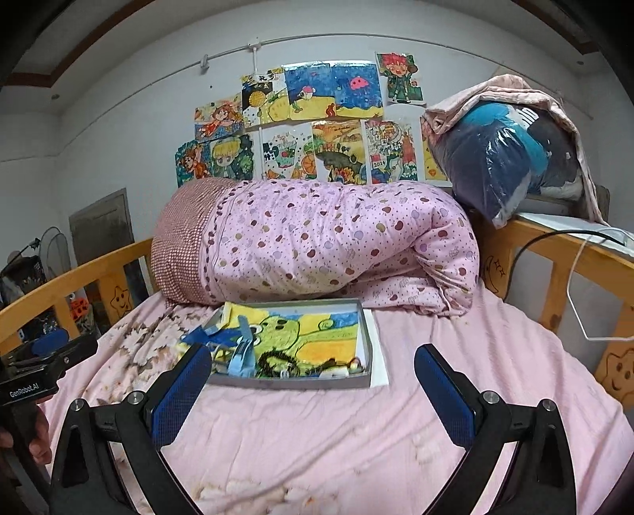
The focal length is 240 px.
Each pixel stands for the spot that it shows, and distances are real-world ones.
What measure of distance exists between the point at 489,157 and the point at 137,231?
1.849 metres

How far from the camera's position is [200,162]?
118.0cm

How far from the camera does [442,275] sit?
0.481 metres

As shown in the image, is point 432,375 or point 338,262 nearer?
point 432,375

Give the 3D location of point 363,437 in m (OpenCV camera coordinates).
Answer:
(0.066, 0.209, 0.259)

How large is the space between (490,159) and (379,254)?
1.114 feet

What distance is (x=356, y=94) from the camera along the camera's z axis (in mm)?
1020

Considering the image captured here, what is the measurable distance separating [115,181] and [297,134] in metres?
1.342

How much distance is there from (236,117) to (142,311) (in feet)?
3.587

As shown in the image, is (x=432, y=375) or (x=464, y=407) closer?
(x=464, y=407)

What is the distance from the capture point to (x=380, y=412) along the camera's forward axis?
293 mm

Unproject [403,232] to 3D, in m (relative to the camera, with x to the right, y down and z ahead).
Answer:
(0.188, -0.089, 0.478)

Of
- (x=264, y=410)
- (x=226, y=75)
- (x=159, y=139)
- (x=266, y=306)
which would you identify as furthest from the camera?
(x=159, y=139)

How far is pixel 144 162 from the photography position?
3.861 ft

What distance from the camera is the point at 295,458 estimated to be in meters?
0.241

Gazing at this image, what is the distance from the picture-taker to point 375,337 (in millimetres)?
473

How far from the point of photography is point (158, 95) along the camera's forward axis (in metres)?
1.016
